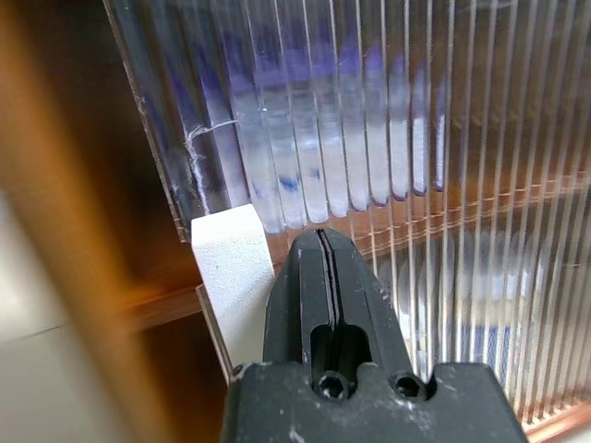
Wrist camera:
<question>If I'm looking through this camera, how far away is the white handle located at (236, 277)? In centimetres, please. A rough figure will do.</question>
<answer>Roughly 9 cm</answer>
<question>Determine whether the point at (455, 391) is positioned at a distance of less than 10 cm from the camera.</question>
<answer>Yes</answer>
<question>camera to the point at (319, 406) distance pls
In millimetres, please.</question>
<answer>Roughly 61 mm</answer>
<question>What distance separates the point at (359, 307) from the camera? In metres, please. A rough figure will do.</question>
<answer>Roughly 0.08 m</answer>
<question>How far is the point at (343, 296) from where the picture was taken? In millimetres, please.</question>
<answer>Roughly 79 mm</answer>
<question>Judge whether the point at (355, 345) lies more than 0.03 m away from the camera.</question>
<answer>Yes</answer>
